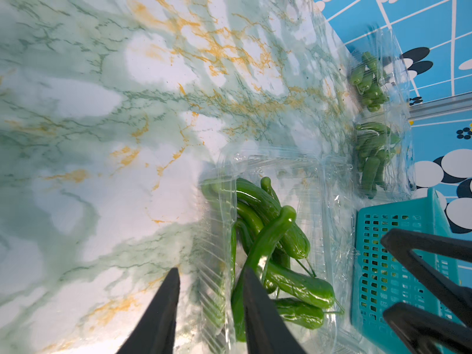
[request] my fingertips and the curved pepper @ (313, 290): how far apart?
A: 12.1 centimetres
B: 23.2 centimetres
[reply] A: 12.1 centimetres
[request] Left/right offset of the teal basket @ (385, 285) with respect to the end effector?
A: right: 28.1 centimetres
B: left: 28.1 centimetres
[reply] A: right: 28.1 centimetres
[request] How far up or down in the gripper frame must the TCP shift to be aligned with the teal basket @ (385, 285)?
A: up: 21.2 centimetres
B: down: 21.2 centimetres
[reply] B: down: 21.2 centimetres
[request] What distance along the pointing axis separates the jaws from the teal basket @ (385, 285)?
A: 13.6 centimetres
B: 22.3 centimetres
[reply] A: 13.6 centimetres
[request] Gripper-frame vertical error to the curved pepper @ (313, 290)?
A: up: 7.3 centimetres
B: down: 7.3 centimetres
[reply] B: down: 7.3 centimetres
